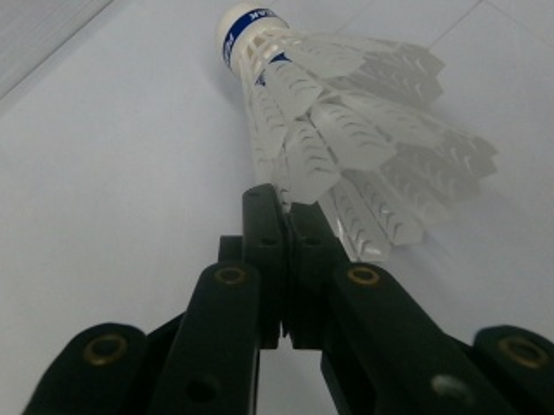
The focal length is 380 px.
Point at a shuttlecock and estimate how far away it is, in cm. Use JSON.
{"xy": [338, 121], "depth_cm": 9.9}
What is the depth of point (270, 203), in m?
0.100
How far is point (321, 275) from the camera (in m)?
0.078
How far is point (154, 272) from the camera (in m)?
0.145
